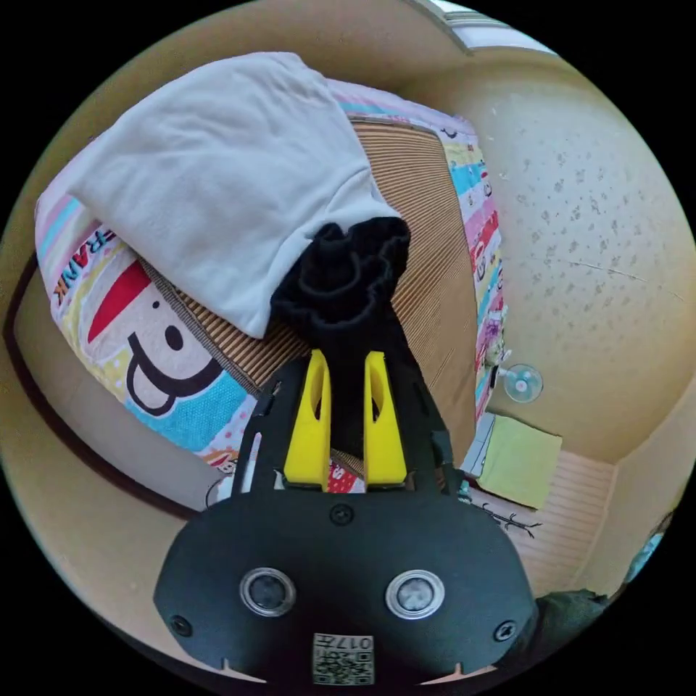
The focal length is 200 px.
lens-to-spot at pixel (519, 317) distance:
129 cm
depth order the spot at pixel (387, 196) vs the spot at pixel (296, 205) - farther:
the spot at pixel (387, 196)
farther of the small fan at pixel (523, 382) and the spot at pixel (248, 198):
the small fan at pixel (523, 382)
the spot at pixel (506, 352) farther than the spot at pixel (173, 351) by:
103 cm
